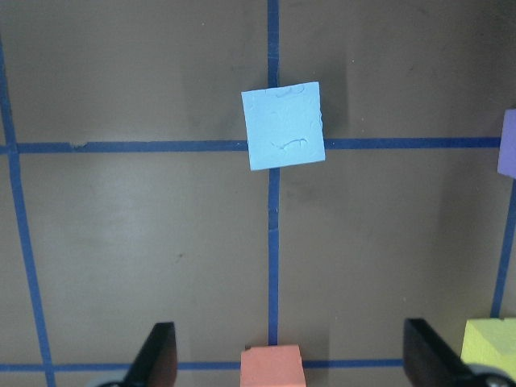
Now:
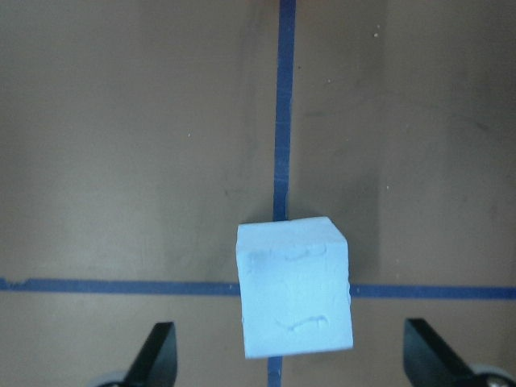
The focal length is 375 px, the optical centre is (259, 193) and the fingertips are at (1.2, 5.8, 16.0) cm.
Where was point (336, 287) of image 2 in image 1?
[312, 115]
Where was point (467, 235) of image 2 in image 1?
[414, 96]
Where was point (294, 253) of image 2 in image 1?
[282, 91]
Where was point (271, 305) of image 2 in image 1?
[267, 130]
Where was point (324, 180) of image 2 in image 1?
[305, 57]
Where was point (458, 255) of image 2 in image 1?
[408, 113]
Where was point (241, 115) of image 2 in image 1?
[241, 7]
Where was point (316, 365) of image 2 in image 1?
[305, 204]
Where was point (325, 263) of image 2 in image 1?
[303, 97]
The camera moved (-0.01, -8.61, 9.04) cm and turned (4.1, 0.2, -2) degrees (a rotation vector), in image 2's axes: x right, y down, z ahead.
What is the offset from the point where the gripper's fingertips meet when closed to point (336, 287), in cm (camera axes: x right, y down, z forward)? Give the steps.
In image 1: (312, 115)
Lens distortion: small
With the camera's turn undone = (312, 115) rotated by (-4.1, -0.2, 2) degrees = (312, 144)
Disparity in y = 144 - 287 = -143 px
Pixels from centre = 144 - 193 = -49 px
Depth = (focal length * move down - pixels from centre * move ahead) / disparity = (375 * (-8.61) - (-49) * 9.04) / (-143) = (-3228.75 - (-442.96)) / (-143) = -2785.79 / (-143) = 19.5 cm
Right of the camera = (x - centre x) * depth / focal length = (336 - 259) * 19.5 / 375 = 4.0 cm
Down from the camera = (y - centre y) * depth / focal length = (287 - 193) * 19.5 / 375 = 4.9 cm
From the fingertips = (right, down, depth) - fingertips = (4.0, 4.9, 19.5) - (1.2, 5.8, 16.0) = (2.8, -0.9, 3.5) cm
Between the fingers? no
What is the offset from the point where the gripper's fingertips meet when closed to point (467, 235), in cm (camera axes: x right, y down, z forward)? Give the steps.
In image 1: (414, 96)
Lens distortion: small
With the camera's turn undone = (414, 96) rotated by (-4.1, -0.2, 2) degrees = (413, 130)
Disparity in y = 130 - 235 = -105 px
Pixels from centre = 130 - 193 = -63 px
Depth = (focal length * move down - pixels from centre * move ahead) / disparity = (375 * (-8.61) - (-63) * 9.04) / (-105) = (-3228.75 - (-569.52)) / (-105) = -2659.23 / (-105) = 25.3 cm
Right of the camera = (x - centre x) * depth / focal length = (467 - 259) * 25.3 / 375 = 14.0 cm
Down from the camera = (y - centre y) * depth / focal length = (235 - 193) * 25.3 / 375 = 2.8 cm
From the fingertips = (right, down, depth) - fingertips = (14.0, 2.8, 25.3) - (1.2, 5.8, 16.0) = (12.8, -3.0, 9.3) cm
Between the fingers? no
